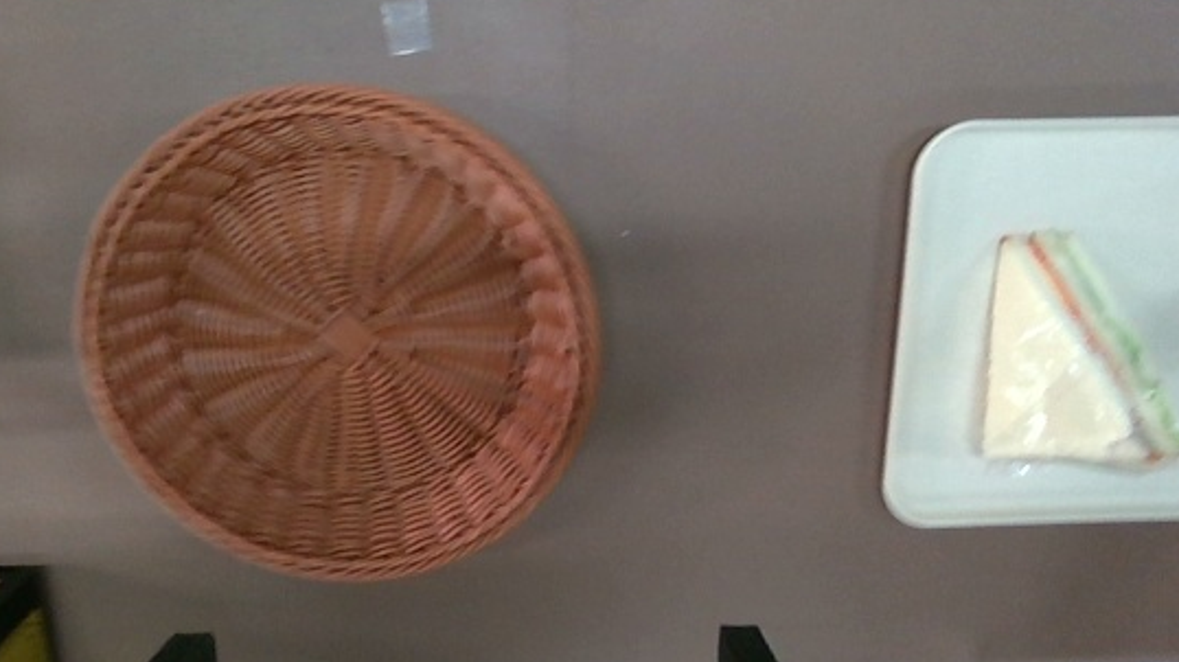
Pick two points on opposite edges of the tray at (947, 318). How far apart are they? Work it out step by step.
Physical size ≈ 26.9 cm
Edge pixels: (1050, 119), (1050, 522)
Size in the image = 522 - 119 = 403 px
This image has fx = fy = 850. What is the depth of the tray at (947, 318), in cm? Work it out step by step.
Distance from the camera = focal length × physical size / size in the image = 850 × 26.9 / 403 = 56.7 cm
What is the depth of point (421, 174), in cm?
49.8
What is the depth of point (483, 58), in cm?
49.6
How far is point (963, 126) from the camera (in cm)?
50.4
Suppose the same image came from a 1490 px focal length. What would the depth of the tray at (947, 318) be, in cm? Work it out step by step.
Distance from the camera = focal length × physical size / size in the image = 1490 × 26.9 / 403 = 99.5 cm
